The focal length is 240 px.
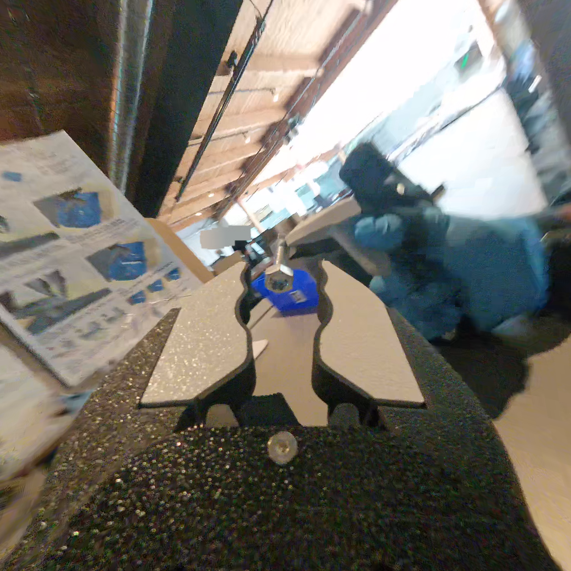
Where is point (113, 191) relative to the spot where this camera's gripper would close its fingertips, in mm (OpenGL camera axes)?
(-369, 190, -373)

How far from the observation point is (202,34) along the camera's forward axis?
6.444ft

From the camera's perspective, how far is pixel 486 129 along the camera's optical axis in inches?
57.63

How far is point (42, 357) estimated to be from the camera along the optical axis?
377 millimetres

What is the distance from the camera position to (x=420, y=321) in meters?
0.182

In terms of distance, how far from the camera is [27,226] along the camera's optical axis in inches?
16.64

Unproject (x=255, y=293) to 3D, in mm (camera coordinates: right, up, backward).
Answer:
(-331, -91, -2657)

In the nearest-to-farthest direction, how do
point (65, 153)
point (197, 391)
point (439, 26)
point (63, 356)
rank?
point (197, 391) → point (63, 356) → point (65, 153) → point (439, 26)

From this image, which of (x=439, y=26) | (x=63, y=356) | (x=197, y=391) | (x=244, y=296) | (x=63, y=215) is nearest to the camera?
(x=197, y=391)

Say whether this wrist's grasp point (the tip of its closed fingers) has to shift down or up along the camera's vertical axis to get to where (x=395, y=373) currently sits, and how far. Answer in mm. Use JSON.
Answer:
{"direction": "down", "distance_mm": 36}

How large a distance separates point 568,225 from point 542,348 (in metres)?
0.085

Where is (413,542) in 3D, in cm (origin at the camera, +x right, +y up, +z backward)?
(2.0, -4.1, -3.8)

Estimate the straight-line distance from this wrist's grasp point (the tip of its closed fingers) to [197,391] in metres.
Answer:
0.092

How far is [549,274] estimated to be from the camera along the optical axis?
0.525 ft

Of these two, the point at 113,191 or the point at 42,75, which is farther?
the point at 42,75

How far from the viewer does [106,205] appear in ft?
1.643

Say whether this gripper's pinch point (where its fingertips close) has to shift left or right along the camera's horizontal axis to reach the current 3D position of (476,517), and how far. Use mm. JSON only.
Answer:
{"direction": "right", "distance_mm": 33}

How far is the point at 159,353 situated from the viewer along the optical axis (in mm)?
74

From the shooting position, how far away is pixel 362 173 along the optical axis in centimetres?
24.8

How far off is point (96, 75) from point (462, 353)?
3754mm

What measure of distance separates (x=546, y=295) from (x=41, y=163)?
76.1 centimetres

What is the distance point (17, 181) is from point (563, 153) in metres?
2.839

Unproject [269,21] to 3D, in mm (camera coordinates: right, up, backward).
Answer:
(-228, 3843, -3492)

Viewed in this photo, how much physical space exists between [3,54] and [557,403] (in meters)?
3.541

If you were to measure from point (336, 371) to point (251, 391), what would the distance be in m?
0.029

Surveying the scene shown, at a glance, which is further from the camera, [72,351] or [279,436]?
[72,351]

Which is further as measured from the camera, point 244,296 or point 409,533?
point 244,296
